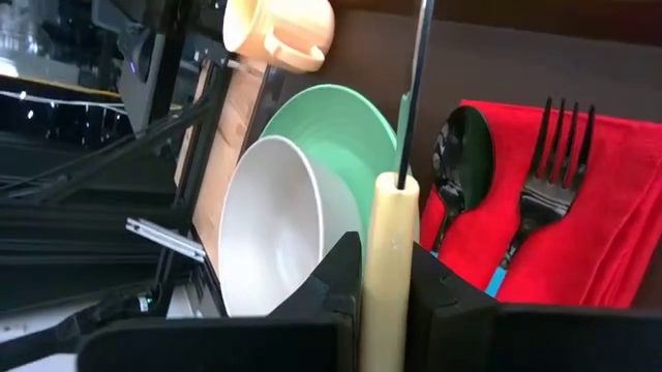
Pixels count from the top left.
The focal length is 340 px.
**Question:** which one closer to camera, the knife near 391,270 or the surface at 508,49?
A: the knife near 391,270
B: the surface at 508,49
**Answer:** A

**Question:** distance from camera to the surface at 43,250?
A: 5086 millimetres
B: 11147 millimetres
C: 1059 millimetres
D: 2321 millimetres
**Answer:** D

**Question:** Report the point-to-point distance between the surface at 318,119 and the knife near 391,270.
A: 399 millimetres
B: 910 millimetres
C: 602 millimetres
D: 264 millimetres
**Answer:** D

